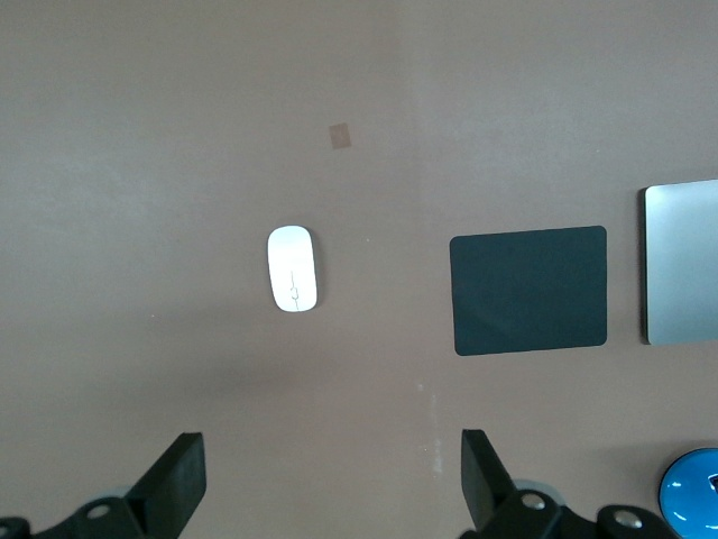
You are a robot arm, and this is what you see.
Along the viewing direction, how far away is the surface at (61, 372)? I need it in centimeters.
It's about 60.2 centimeters away.

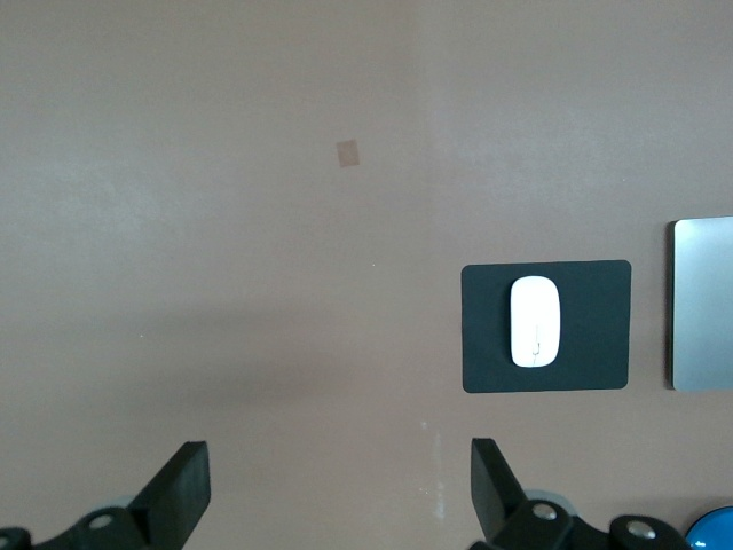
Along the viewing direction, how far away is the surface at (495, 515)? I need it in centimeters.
It's about 11.9 centimeters away.

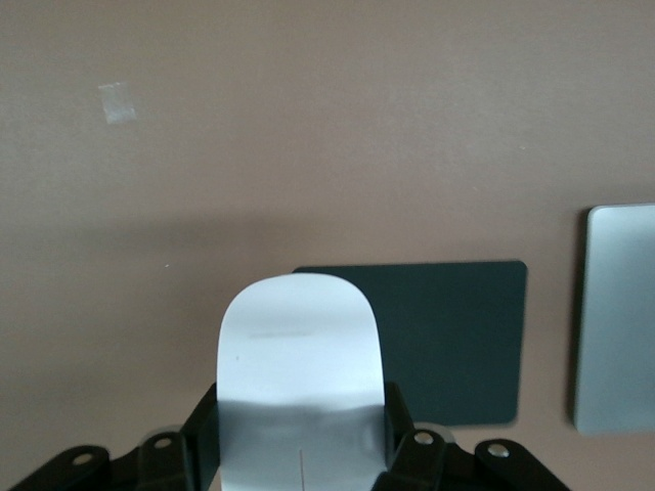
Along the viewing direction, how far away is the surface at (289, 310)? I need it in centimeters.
It's about 14.0 centimeters away.

